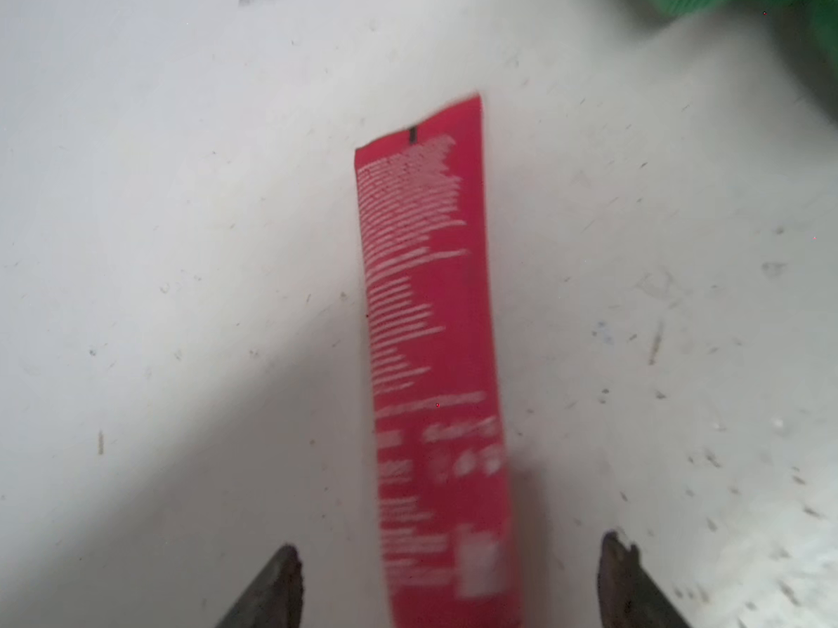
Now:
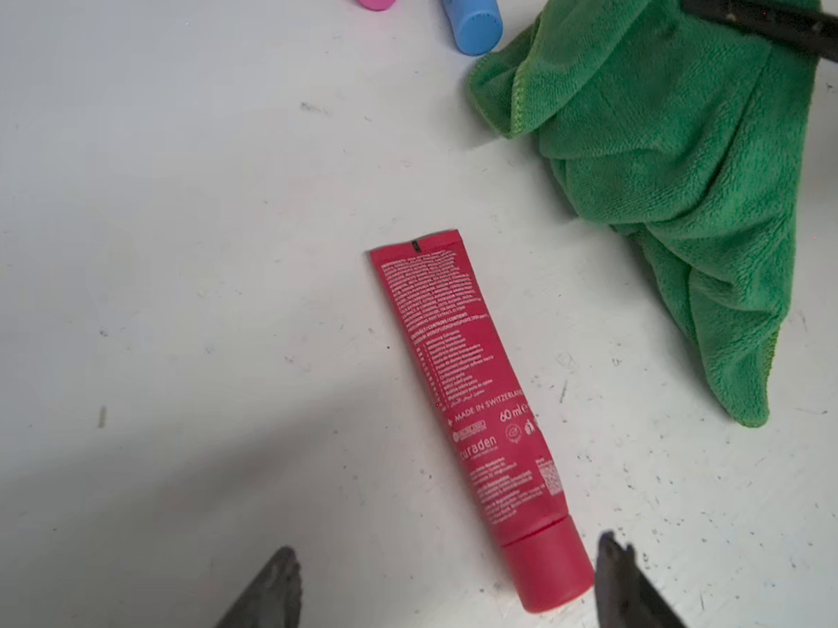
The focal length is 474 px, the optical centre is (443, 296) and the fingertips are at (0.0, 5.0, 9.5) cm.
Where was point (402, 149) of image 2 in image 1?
[368, 2]
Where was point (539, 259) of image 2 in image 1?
[602, 109]
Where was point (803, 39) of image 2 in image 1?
out of view
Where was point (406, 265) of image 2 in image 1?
[382, 168]
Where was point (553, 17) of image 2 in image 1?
out of view
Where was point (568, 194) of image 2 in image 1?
out of view
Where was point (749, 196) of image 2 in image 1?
out of view
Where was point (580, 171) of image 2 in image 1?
out of view
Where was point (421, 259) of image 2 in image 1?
[405, 156]
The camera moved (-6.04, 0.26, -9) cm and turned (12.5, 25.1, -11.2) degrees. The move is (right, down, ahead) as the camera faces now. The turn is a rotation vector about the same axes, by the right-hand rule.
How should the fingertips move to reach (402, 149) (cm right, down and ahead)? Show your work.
Same point in image 1: (368, 2)
Lens distortion: small
Corrected for the turn = (368, 2) rotated by (-12.5, -25.1, 11.2) degrees = (204, 70)
Disparity in x = 204 - 402 = -198 px
Pixels from centre = 204 - 443 = -239 px
Depth = (focal length · move right - pixels from centre · move ahead) / disparity = (474 · (-6.04) - (-239) · (-9)) / (-198) = (-2862.96 - 2151) / (-198) = -5013.96 / (-198) = 25.3 cm
Right of the camera ≈ -2.2 cm
Down from the camera ≈ -7.4 cm
From the fingertips = (right, down, depth) - fingertips = (-2.2, -7.4, 25.3) - (0.0, 5.0, 9.5) = (-2.2, -12.4, 15.8) cm
Between the fingers? no
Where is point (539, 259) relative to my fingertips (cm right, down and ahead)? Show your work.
Same point in image 1: (602, 109)
Lens distortion: small
Corrected for the turn = (602, 109) rotated by (-12.5, -25.1, 11.2) degrees = (406, 239)
Disparity in x = 406 - 539 = -133 px
Pixels from centre = 406 - 443 = -37 px
Depth = (focal length · move right - pixels from centre · move ahead) / disparity = (474 · (-6.04) - (-37) · (-9)) / (-133) = (-2862.96 - 333) / (-133) = -3195.96 / (-133) = 24.0 cm
Right of the camera = (x - centre x) · depth / focal length = (539 - 443) · 24.0 / 474 = 4.9 cm
Down from the camera = (y - centre y) · depth / focal length = (259 - 296) · 24.0 / 474 = -1.9 cm
From the fingertips = (right, down, depth) - fingertips = (4.9, -1.9, 24.0) - (0.0, 5.0, 9.5) = (4.9, -6.9, 14.5) cm
Between the fingers? no
